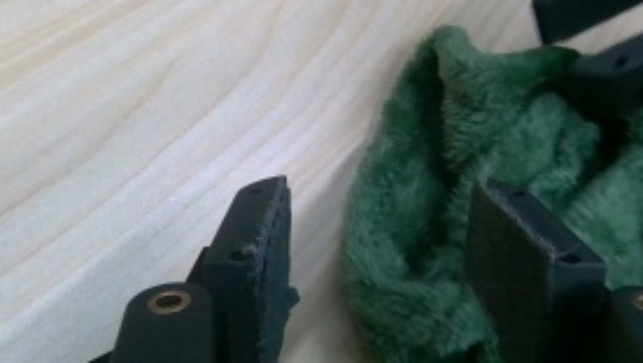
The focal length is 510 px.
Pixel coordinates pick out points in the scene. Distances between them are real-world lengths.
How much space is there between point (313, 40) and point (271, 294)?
0.139 metres

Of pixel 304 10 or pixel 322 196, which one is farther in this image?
pixel 304 10

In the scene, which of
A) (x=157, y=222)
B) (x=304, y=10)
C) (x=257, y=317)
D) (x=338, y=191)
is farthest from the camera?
(x=304, y=10)

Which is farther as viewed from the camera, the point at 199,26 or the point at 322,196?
the point at 199,26

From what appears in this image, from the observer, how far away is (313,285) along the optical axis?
0.499 ft

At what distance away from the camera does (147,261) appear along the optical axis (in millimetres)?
144

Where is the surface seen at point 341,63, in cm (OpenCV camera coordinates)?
(0.8, -4.6, 19.9)

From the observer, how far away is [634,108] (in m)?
0.138

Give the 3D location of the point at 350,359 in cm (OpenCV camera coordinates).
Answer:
(0.8, 5.1, 14.4)

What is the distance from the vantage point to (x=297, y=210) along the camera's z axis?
16.3 cm

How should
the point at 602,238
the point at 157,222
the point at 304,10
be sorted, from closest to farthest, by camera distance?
the point at 602,238
the point at 157,222
the point at 304,10

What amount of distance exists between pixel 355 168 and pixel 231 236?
0.328 feet

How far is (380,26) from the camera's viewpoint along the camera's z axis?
21.4 centimetres

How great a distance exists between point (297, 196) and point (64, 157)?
71 mm

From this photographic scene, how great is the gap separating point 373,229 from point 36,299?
93 millimetres

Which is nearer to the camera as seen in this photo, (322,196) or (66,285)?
(66,285)

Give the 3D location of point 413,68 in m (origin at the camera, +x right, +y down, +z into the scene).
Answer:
(0.034, -0.041, 0.184)

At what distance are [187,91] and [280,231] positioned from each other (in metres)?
0.097

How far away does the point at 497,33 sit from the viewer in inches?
9.15

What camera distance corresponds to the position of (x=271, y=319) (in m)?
0.083

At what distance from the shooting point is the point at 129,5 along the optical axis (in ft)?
0.610

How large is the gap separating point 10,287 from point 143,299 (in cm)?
8.3

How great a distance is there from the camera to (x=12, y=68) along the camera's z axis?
163 millimetres
